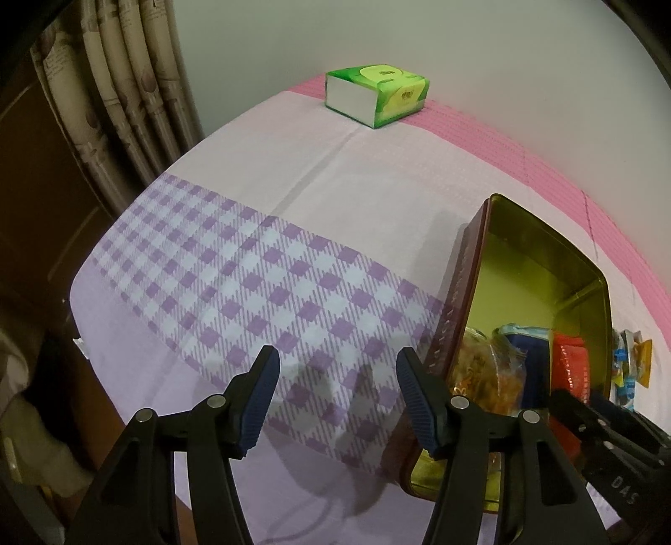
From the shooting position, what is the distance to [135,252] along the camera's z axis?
0.629 feet

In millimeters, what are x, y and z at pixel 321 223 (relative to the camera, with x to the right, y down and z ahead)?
(-13, -51, 211)

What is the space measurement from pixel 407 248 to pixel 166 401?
222 millimetres

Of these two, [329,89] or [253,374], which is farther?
[329,89]

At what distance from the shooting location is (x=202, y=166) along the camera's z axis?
0.245 meters

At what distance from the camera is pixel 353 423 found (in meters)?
0.145

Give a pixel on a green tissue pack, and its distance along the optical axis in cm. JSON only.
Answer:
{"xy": [377, 94], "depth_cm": 24.9}

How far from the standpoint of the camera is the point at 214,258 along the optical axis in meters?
0.193

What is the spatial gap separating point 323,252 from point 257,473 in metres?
0.166

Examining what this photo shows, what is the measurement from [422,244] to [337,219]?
0.075 m

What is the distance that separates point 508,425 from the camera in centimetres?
6.2

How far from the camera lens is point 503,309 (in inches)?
7.39

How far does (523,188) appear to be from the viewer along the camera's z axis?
0.891 ft

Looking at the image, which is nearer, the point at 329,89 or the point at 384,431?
the point at 384,431

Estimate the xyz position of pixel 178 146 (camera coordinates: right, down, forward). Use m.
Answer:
(-0.556, -0.481, 0.685)

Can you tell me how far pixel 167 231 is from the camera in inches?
8.00

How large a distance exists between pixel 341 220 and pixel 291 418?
15.8 centimetres

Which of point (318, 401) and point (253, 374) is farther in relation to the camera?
point (318, 401)
